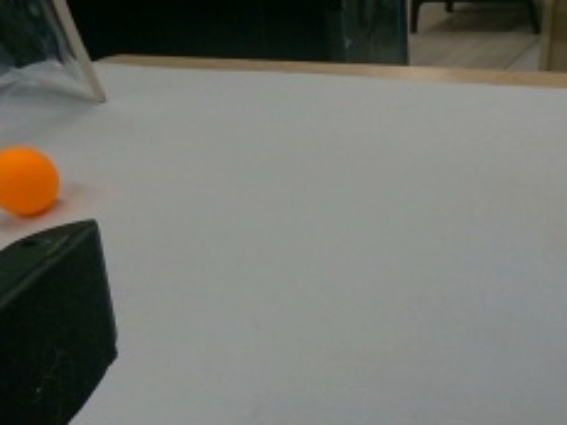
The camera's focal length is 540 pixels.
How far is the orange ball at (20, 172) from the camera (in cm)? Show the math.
Actual size ≈ 3.9 cm
Opposite edges: (20, 148), (20, 214)
Apparent size = 214 - 148 = 66 px
Depth = focal length · actual size / apparent size = 540 · 3.9 / 66 = 31.9 cm
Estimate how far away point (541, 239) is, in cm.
24.2
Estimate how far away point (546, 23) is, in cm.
145.6
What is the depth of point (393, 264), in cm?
24.2
